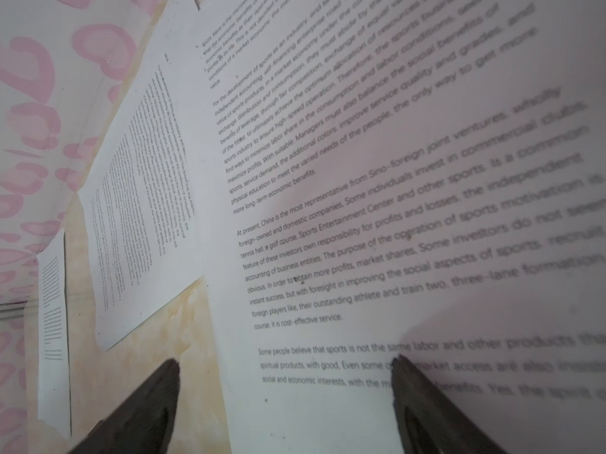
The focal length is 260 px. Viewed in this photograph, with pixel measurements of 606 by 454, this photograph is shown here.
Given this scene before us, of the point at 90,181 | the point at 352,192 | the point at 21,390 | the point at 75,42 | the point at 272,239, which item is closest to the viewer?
the point at 352,192

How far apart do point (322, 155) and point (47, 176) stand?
18.56 inches

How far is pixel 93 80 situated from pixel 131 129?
10.8 cm

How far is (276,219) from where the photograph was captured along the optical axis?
0.448 feet

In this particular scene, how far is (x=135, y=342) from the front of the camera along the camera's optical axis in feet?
0.748

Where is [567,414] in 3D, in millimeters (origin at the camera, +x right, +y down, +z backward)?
(73, 49, -76)

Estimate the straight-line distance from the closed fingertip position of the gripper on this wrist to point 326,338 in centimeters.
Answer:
3.1

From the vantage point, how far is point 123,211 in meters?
0.252

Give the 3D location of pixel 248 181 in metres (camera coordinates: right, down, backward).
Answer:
(-0.033, -0.025, -0.149)

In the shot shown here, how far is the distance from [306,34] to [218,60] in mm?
74

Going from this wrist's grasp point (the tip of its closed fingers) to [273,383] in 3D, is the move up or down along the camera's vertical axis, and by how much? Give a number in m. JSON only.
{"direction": "down", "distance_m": 0.027}

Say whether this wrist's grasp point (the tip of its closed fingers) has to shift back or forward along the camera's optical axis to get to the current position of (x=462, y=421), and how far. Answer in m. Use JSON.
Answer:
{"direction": "back", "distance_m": 0.026}

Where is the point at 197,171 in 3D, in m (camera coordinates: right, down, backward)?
(-0.077, -0.037, -0.179)

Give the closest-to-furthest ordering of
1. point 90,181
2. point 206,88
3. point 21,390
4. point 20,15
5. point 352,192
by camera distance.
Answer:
point 352,192 < point 206,88 < point 20,15 < point 90,181 < point 21,390

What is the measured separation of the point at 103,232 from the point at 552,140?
37.4 centimetres

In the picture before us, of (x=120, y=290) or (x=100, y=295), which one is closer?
(x=120, y=290)

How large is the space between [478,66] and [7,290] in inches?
36.91

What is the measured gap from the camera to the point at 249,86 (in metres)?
0.151

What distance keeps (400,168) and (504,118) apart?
3.2 centimetres

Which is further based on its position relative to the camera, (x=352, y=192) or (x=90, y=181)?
(x=90, y=181)

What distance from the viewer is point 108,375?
0.870 feet

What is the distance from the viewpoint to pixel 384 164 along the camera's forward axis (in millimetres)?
106

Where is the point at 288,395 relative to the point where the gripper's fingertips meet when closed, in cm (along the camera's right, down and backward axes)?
(0.1, 2.9, -3.5)

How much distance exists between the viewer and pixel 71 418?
1.119 feet

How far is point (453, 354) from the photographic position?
0.298 feet

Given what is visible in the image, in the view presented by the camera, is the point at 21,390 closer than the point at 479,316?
No

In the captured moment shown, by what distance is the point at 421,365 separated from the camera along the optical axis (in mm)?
96
